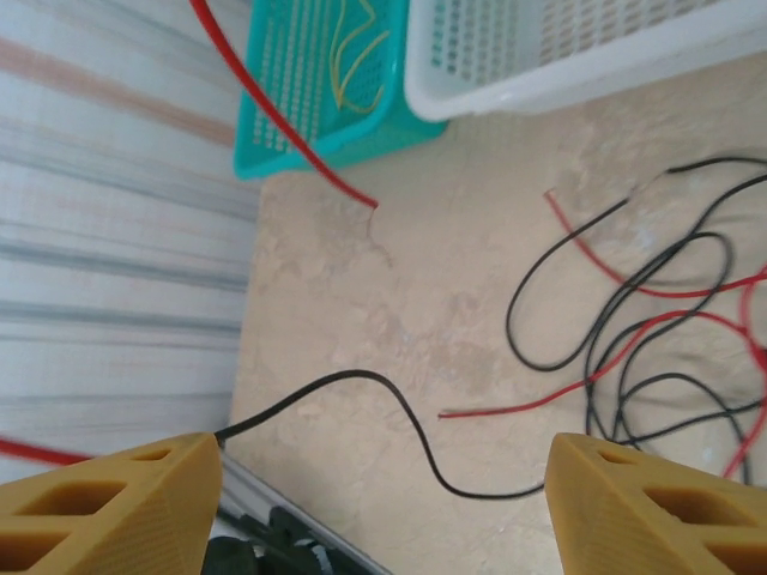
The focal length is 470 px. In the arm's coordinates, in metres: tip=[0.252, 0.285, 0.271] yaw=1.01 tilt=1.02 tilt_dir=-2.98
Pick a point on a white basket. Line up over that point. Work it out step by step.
White basket: pixel (531, 56)
Where the gripper would land: (721, 416)
Error right in the picture ~ -0.088 m
Error up in the picture ~ 0.275 m
Picture right, in the arm's axes = (cos(yaw), sin(yaw)) = (cos(1.01), sin(1.01)) = (0.532, 0.847)
Picture up, in the arm's axes = (-sin(yaw), cos(yaw)) = (-0.847, 0.532)
Move = error right * picture right + error up * picture up = -0.088 * (0.532, 0.847) + 0.275 * (-0.847, 0.532) = (-0.280, 0.072) m
New position = tip + move = (0.252, 0.285) + (-0.280, 0.072) = (-0.028, 0.357) m
Distance to move = sqrt((-0.280)**2 + 0.072**2) = 0.289 m
Lined up already (within 0.02 m)? 0.289 >= 0.02, so no
